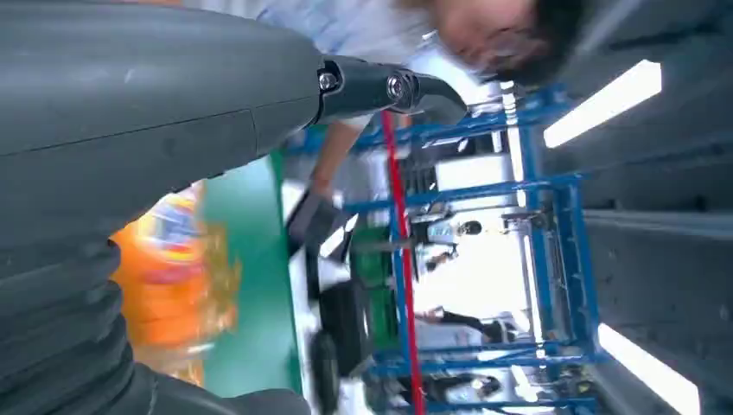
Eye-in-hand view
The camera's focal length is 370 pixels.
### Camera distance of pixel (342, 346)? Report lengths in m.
Roughly 0.954 meters.

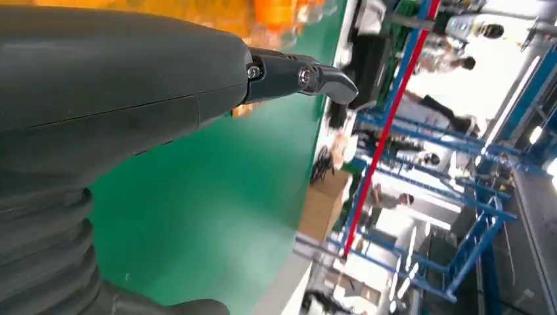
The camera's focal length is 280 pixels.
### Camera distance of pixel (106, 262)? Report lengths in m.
Roughly 0.306 meters.

